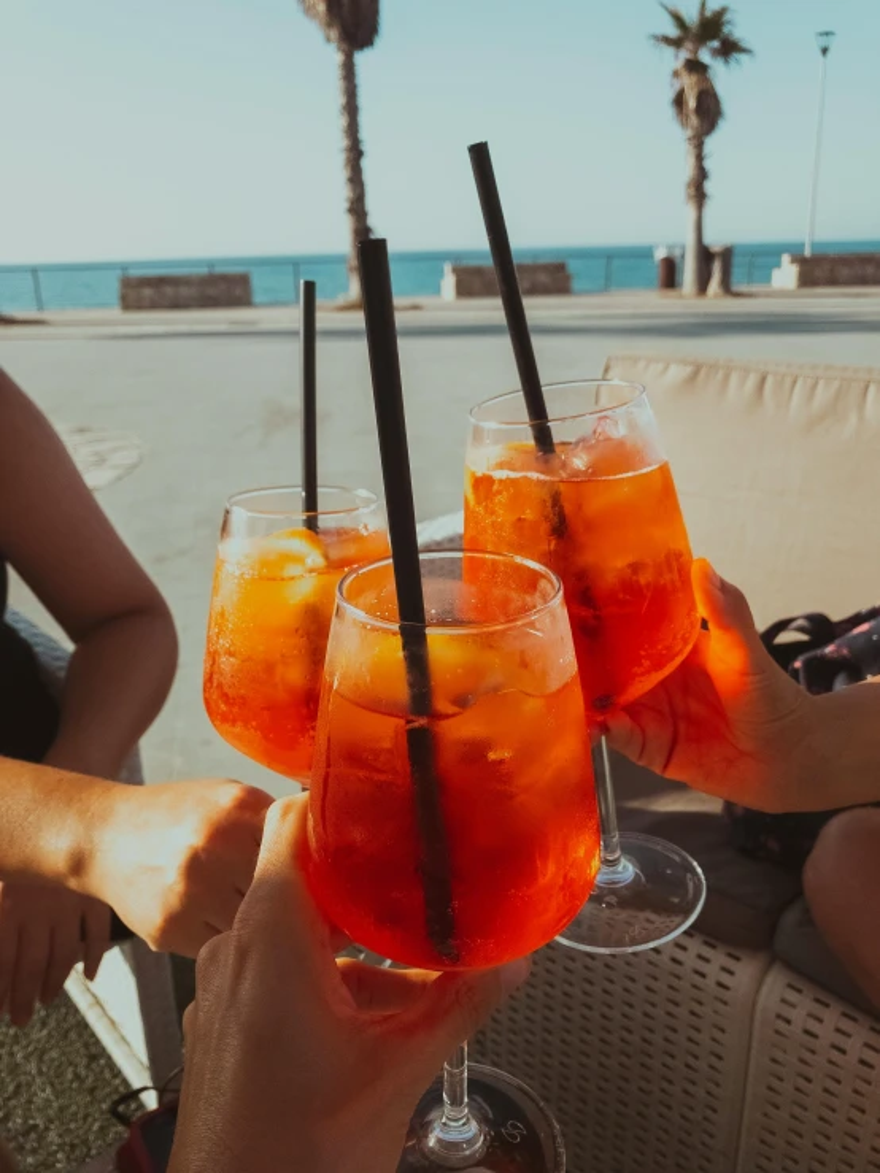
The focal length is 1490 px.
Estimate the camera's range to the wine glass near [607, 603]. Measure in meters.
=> 0.526
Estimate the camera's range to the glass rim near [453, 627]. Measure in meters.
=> 0.410
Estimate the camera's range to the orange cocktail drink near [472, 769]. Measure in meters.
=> 0.415
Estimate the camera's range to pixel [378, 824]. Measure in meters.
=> 0.420
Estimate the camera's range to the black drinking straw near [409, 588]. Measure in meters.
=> 0.423
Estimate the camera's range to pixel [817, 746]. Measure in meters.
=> 0.632
